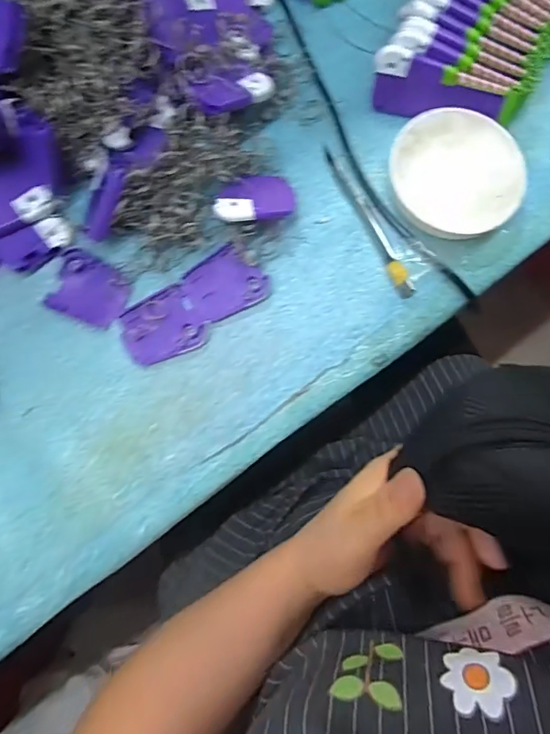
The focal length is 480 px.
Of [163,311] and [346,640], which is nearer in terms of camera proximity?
[346,640]

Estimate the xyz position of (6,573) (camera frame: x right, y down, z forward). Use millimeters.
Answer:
(-184, 136, 379)

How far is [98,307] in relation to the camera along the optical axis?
0.380 metres

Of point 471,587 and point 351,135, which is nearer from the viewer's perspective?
point 471,587

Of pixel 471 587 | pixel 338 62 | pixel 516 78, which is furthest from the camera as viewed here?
pixel 338 62

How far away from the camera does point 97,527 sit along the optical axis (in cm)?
37.6

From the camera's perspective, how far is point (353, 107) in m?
0.382

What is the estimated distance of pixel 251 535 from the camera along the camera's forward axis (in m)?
0.493

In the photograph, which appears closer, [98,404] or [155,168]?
[155,168]

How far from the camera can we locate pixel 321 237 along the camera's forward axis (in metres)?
0.380

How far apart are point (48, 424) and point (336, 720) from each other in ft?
0.866

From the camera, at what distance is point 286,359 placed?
37.6cm

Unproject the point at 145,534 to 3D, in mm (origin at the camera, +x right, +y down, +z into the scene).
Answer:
(-90, 112, 373)

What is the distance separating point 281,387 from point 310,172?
0.177 metres

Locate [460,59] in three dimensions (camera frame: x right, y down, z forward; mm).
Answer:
(148, -246, 336)

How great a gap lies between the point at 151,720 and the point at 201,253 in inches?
12.25

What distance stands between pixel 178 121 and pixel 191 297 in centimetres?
14.1

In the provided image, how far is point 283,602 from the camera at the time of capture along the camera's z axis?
32.5 cm

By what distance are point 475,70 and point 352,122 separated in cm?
10.5

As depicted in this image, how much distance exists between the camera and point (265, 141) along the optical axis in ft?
1.192

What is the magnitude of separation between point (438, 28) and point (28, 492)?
47.1cm

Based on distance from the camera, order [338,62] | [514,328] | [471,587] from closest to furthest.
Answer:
1. [471,587]
2. [338,62]
3. [514,328]

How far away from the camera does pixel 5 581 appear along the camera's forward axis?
1.240 feet
